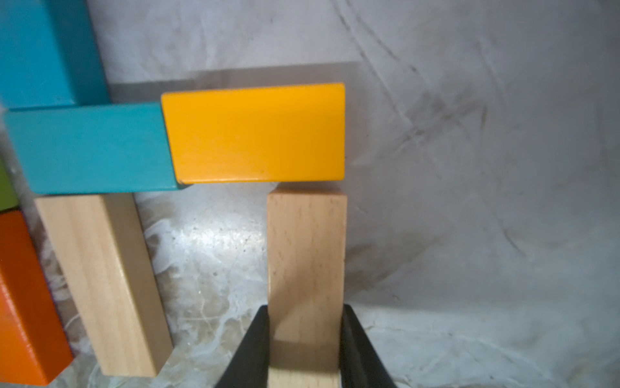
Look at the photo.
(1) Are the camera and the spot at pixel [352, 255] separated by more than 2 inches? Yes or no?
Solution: Yes.
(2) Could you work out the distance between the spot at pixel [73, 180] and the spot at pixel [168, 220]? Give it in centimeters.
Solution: 3.5 centimeters.
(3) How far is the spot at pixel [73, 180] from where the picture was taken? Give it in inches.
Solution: 3.2 inches.
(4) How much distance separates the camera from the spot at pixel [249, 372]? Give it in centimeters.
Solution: 6.2 centimeters.
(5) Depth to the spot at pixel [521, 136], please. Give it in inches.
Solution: 3.2 inches.
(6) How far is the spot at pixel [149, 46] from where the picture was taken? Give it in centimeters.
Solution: 8.1 centimeters.
